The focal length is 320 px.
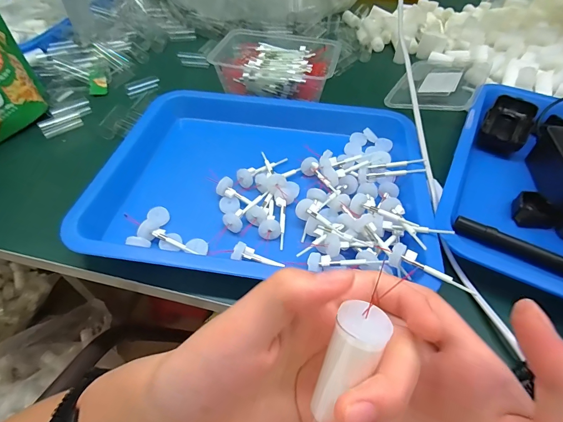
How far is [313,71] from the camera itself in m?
0.455

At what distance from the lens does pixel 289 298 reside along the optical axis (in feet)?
0.385

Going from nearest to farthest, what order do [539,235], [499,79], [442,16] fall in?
[539,235]
[499,79]
[442,16]

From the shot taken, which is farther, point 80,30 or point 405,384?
point 80,30

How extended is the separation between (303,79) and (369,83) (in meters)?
0.157

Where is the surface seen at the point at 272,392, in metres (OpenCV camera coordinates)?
(-0.004, 0.084, 0.149)

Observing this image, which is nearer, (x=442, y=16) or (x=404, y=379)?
(x=404, y=379)

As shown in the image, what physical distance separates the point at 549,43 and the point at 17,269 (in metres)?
1.150

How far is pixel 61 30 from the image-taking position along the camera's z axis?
55.3 centimetres

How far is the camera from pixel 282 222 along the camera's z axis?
321mm

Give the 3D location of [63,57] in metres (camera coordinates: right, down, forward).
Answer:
(-0.368, -0.260, 0.546)

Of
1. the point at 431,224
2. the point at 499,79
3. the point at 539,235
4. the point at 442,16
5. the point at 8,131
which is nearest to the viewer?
the point at 431,224

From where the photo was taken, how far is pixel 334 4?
24.60 inches

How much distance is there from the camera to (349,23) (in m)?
0.654

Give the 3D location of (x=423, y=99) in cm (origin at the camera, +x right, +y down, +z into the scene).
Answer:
(19.5, -15.3, 44.3)

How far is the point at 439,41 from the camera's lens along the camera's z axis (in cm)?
56.2

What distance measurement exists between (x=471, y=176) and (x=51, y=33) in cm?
68.8

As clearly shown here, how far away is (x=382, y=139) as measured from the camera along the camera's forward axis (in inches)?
16.11

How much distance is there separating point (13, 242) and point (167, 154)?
26.2 centimetres

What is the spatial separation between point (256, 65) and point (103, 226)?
0.962 feet

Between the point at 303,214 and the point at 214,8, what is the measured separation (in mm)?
480

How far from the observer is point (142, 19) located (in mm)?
594
